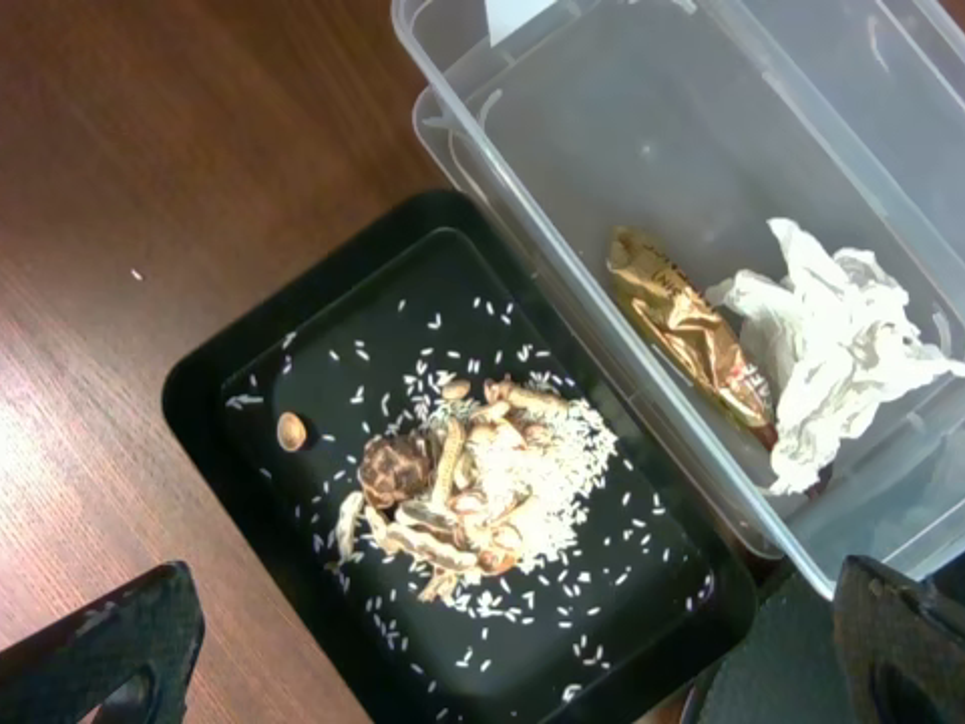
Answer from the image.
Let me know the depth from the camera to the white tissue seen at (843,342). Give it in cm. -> 31.3 centimetres
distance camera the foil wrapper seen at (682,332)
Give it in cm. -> 33.2 centimetres
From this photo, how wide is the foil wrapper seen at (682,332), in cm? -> 3.3 centimetres
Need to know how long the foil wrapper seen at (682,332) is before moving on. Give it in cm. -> 11.7 centimetres
